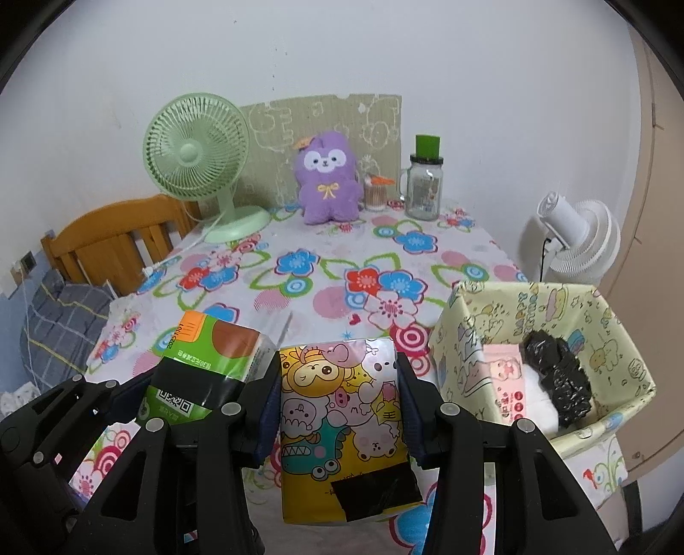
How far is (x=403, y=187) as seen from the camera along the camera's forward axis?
0.634m

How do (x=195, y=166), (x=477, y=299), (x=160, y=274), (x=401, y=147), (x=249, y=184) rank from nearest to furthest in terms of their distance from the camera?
(x=477, y=299) < (x=195, y=166) < (x=160, y=274) < (x=401, y=147) < (x=249, y=184)

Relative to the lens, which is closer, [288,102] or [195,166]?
[195,166]

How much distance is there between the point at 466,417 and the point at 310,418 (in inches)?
2.16

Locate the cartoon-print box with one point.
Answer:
(616, 341)

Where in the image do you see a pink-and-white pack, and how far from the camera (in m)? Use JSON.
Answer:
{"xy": [509, 375], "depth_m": 0.194}

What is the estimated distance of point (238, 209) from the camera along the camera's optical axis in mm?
605

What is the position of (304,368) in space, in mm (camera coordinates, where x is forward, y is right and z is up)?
(101, -14, -30)

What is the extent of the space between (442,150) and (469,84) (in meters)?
0.210

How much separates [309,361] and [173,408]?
6.9cm

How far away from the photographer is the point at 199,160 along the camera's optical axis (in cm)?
37.2

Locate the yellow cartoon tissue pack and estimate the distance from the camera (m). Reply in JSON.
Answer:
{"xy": [338, 405], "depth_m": 0.092}

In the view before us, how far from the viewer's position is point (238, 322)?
0.327 metres

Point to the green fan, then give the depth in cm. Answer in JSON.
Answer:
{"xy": [197, 158], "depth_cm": 36.7}

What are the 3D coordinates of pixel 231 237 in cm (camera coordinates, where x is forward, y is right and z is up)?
(52.0, -23.0, 11.8)

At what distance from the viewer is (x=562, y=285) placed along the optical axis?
0.650ft

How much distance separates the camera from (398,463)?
78 millimetres

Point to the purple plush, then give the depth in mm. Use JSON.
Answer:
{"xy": [327, 183], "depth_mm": 510}

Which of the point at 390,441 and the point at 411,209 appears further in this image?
the point at 411,209

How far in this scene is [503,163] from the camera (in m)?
0.567

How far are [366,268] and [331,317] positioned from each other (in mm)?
117

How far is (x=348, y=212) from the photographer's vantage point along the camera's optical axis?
1.756 ft

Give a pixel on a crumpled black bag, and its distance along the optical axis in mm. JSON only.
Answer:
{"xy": [556, 375], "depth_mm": 171}
